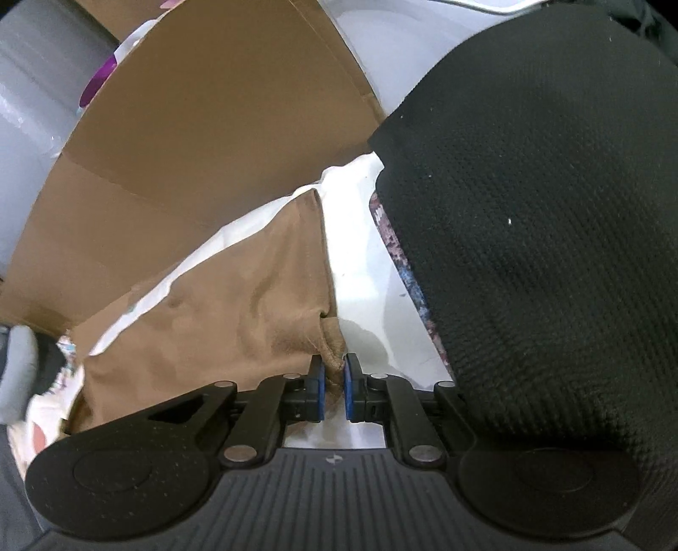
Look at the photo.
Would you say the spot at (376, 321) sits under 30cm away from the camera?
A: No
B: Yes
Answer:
B
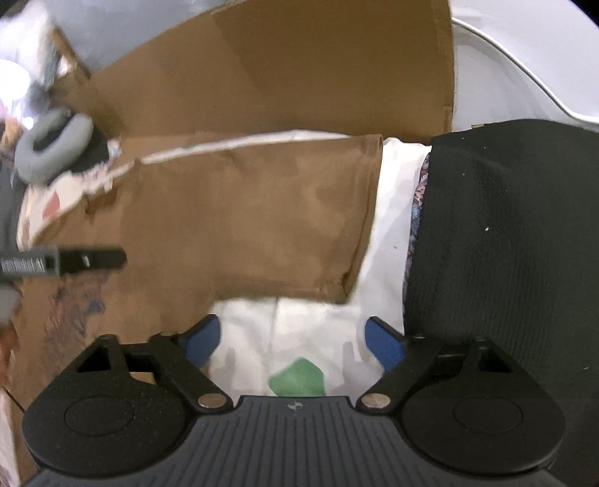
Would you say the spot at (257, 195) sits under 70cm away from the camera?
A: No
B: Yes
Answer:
B
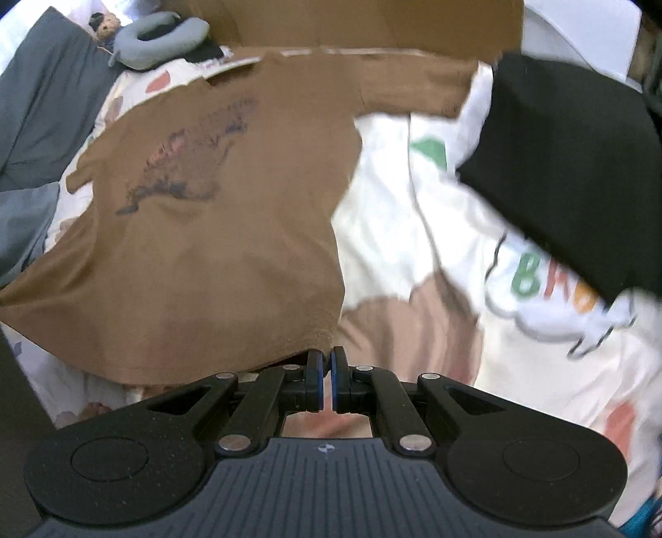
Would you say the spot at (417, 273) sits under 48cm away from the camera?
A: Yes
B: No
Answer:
A
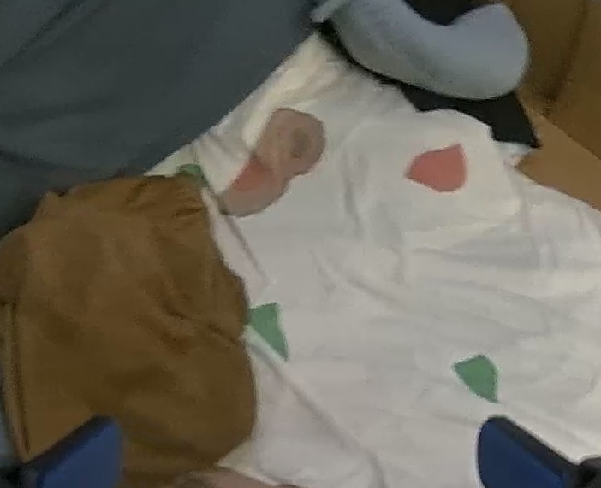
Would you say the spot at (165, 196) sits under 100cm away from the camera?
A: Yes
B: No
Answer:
A
